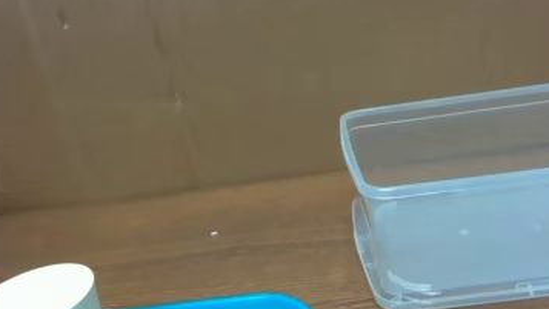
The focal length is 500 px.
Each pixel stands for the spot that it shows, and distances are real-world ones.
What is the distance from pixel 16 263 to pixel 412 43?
19.84 inches

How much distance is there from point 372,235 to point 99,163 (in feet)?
1.372

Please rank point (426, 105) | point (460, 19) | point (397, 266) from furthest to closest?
point (460, 19) > point (426, 105) > point (397, 266)

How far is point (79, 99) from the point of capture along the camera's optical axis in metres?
0.614

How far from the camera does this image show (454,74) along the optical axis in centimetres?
58.1

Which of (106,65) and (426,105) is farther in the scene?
(106,65)

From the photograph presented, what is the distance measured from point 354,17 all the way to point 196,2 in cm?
17.5

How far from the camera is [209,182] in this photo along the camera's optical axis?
2.132 ft

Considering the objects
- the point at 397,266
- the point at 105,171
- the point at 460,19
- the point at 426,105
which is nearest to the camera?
the point at 397,266

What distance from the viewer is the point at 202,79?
23.52 inches

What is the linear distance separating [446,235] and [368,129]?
0.521 ft

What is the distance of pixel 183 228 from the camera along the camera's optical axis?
0.559 metres

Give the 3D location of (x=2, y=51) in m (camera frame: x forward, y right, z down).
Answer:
(0.595, -0.313, -0.118)

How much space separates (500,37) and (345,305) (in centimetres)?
36.4

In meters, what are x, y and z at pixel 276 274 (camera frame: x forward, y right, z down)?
(0.444, 0.002, 0.109)

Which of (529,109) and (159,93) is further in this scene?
(159,93)

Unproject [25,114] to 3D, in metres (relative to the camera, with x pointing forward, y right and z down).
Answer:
(0.625, -0.304, -0.048)

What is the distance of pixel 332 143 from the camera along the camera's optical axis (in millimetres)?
622

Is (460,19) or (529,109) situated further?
(460,19)

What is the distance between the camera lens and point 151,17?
572 mm

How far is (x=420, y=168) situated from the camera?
496 mm

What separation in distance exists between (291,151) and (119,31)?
242 mm

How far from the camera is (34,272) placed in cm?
33.4
